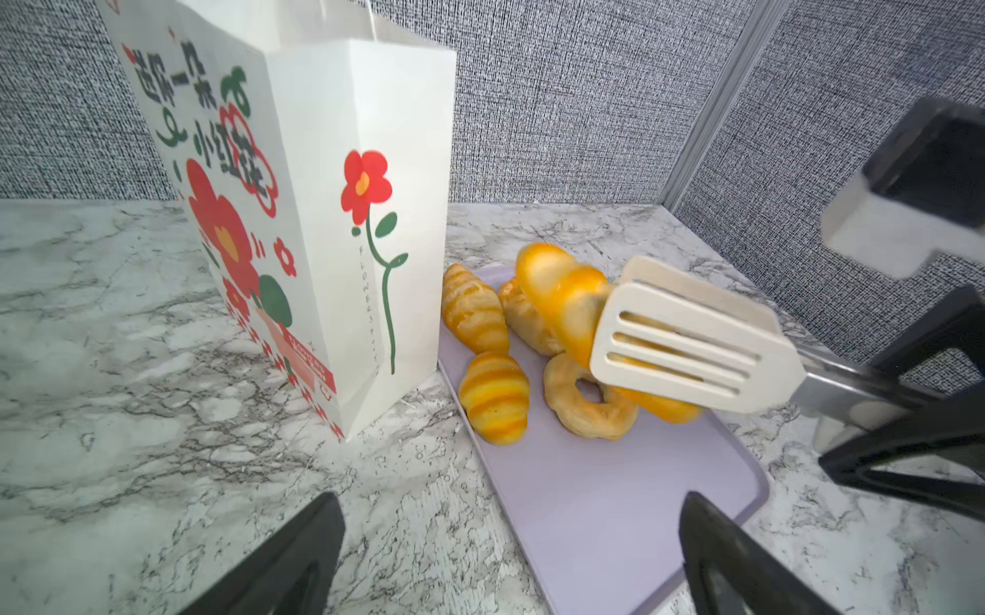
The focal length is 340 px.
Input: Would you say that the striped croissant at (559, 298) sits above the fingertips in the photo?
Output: Yes.
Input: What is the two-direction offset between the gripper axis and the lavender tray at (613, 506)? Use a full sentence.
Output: Aligning the claw with the lavender tray at (613, 506) in gripper coordinates takes 97 mm right and 194 mm down.
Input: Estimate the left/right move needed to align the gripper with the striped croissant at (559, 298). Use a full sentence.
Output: The horizontal offset in the image from the tool tip to the striped croissant at (559, 298) is 31 mm right.
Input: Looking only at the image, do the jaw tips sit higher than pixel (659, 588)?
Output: Yes.
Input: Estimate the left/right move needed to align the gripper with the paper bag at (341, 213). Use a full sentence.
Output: The horizontal offset in the image from the tool tip to the paper bag at (341, 213) is 91 mm left.
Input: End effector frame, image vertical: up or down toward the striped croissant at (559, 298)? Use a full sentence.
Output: In image space, the end effector points at the striped croissant at (559, 298) after moving up.
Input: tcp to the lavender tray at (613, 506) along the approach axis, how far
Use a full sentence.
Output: The gripper's remaining advance to be level with the lavender tray at (613, 506) is 141 mm.
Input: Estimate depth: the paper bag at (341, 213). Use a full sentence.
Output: Seen from the camera, the paper bag at (341, 213) lies at a depth of 194 mm.
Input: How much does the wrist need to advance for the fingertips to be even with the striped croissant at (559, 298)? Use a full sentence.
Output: The remaining forward travel before the fingers are even with the striped croissant at (559, 298) is 112 mm.
